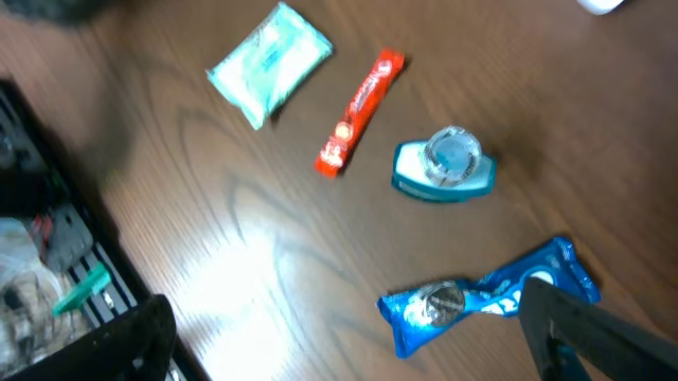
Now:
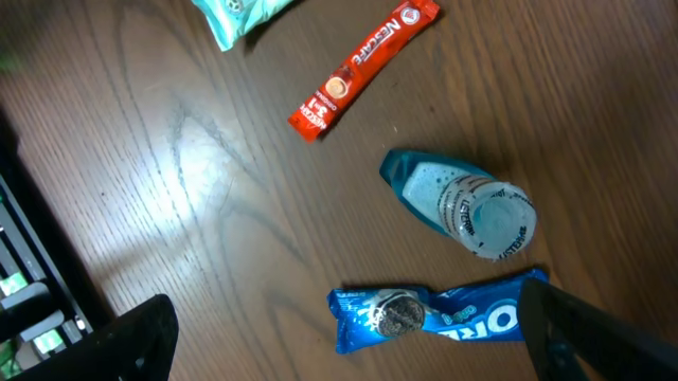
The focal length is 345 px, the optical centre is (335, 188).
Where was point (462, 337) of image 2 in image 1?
[505, 309]
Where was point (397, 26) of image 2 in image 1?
[378, 78]
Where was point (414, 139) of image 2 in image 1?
hidden
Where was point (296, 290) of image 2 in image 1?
[349, 308]
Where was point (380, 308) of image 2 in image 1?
[424, 300]
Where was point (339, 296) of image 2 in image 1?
[387, 301]
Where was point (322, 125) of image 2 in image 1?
[339, 163]
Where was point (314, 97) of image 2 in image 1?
[328, 142]
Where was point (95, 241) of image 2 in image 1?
[180, 303]
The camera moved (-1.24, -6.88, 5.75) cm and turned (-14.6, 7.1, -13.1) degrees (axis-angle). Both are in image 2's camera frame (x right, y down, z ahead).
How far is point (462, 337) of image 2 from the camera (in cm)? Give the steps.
Match in image 1: (505, 309)
Lens distortion: small
Without the rotation = (505, 309) rotated by (14.6, -7.1, 13.1) degrees = (428, 240)
Parallax in y = 240 - 337 = -97 px
Pixels from centre = 240 - 188 = 52 px
Depth = (focal length · move down - pixels from centre · move ahead) / parallax = (345 · (-6.88) - 52 · 5.75) / (-97) = (-2373.6 - 299) / (-97) = -2672.6 / (-97) = 27.6 cm
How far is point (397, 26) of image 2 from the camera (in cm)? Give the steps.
Match in image 1: (378, 78)
Lens distortion: small
Without the rotation = (378, 78) rotated by (14.6, -7.1, 13.1) degrees = (375, -17)
Parallax in y = -17 - 26 = -43 px
Pixels from centre = -17 - 188 = -205 px
Depth = (focal length · move down - pixels from centre · move ahead) / parallax = (345 · (-6.88) - (-205) · 5.75) / (-43) = (-2373.6 - (-1178.75)) / (-43) = -1194.85 / (-43) = 27.8 cm
